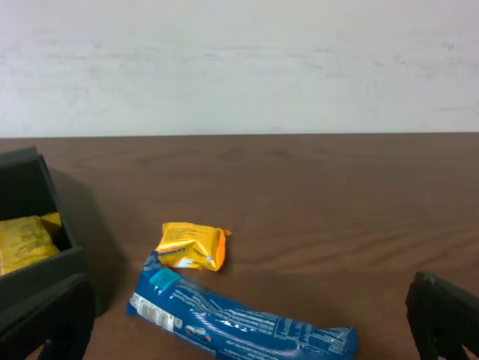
Along whichever side is longest, how long is the yellow packet near (190,248)? Use a full sentence. The real-world length of the yellow packet near (190,248) comes to approximately 61 millimetres.
open gripper how much for the yellow packet near (190,248)? Use a full sentence. Measured across, the yellow packet near (190,248) comes to 43 millimetres.
Which object lies further away from the lens, the yellow packet near (190,248) or the blue wrapper near (237,333)? Use a full sentence. Between the yellow packet near (190,248) and the blue wrapper near (237,333), the greater distance from the camera belongs to the yellow packet.
